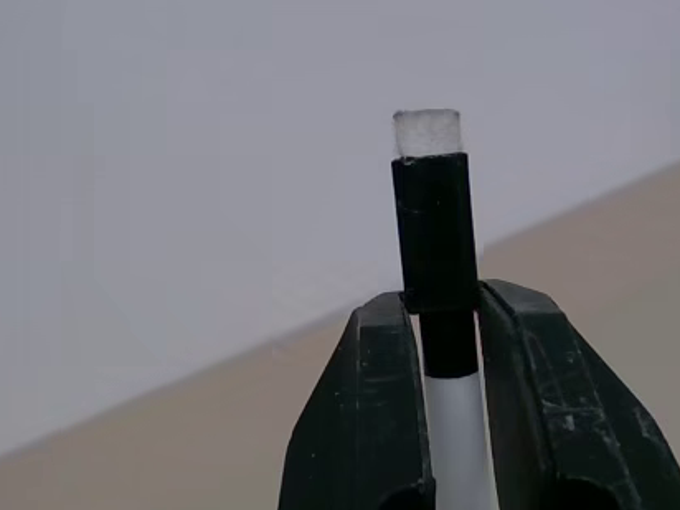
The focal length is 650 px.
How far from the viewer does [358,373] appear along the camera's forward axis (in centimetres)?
7.4

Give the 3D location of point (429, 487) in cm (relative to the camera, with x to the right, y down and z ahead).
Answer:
(0.9, 2.2, 6.2)

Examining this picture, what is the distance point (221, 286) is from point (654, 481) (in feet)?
1.92

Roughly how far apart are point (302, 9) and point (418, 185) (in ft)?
1.77

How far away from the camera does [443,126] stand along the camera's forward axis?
3.86 inches

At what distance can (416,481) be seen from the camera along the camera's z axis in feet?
0.20

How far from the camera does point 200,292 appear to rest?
624 millimetres

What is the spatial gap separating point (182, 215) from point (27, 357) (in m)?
0.18

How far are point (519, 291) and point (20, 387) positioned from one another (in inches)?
23.44

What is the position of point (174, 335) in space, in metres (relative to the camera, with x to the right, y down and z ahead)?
(-0.155, 0.076, 0.625)

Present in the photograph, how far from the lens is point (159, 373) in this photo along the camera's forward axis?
629 mm

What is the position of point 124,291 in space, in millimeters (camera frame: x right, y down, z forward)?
(-193, 33, 601)

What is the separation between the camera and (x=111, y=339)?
0.61 m

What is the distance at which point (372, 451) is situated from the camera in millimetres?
64

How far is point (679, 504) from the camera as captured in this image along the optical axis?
0.06m

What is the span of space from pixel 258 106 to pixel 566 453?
567 millimetres

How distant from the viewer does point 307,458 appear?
6.6cm
